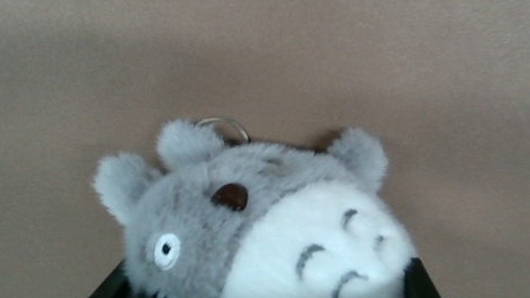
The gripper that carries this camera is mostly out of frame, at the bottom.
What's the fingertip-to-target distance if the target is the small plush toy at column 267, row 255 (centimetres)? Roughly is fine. 6 centimetres
